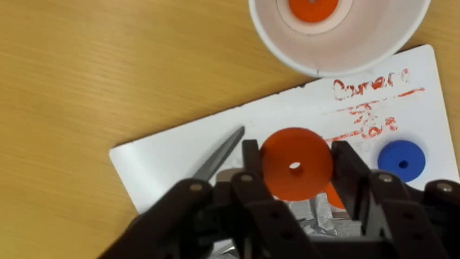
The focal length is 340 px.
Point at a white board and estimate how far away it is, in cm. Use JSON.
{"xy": [375, 113], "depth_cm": 28.8}
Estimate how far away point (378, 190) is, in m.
0.117
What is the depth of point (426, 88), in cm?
27.7
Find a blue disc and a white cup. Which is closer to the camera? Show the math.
Blue disc: pixel (400, 160), depth ~ 28.9 cm
White cup: pixel (332, 47), depth ~ 23.0 cm
Compare the depths: 23.0 < 28.9
Closer to the camera: white cup
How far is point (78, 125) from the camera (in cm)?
32.9
